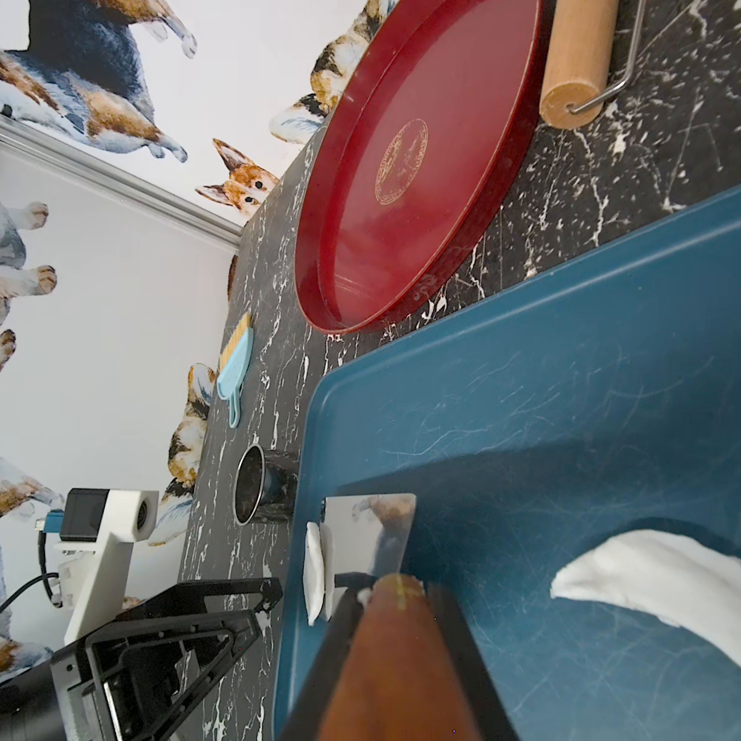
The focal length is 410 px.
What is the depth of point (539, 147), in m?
0.240
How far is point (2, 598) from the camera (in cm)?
55.7
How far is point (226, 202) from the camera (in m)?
0.784
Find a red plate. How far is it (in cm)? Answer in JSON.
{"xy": [435, 119], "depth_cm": 33.8}
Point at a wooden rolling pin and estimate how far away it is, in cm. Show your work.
Location: (583, 26)
Edges: (547, 58), (609, 67)
Span in pixels = sqrt((609 - 547)^2 + (67 - 58)^2) = 63 px
True span ≈ 2.9 cm
Depth = focal length * true span / span in pixels = 410 * 2.9 / 63 = 18.9 cm
